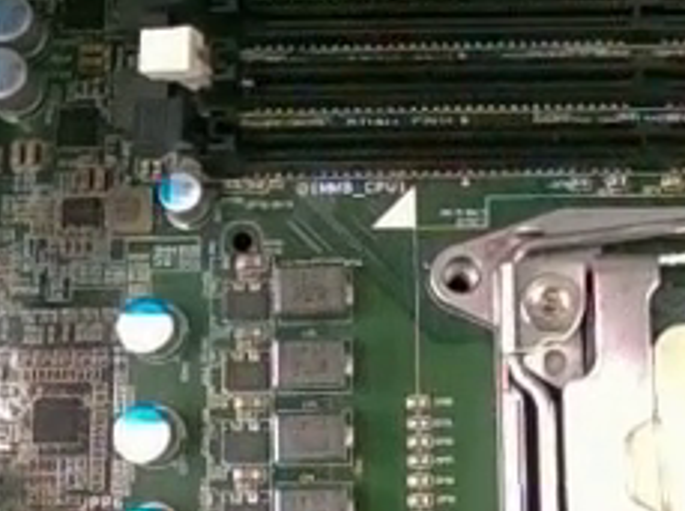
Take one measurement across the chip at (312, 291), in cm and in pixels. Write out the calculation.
Actual size ≈ 1.1 cm
Edge pixels: (273, 291), (351, 291)
Apparent size = 351 - 273 = 78 px
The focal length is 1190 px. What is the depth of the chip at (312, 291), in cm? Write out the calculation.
Distance from the camera = focal length * actual size / apparent size = 1190 * 1.1 / 78 = 16.8 cm
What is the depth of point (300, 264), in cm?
17.1
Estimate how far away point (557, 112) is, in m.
0.179
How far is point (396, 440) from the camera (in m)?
0.169
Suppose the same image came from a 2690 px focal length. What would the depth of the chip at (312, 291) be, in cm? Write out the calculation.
Distance from the camera = focal length * actual size / apparent size = 2690 * 1.1 / 78 = 37.9 cm
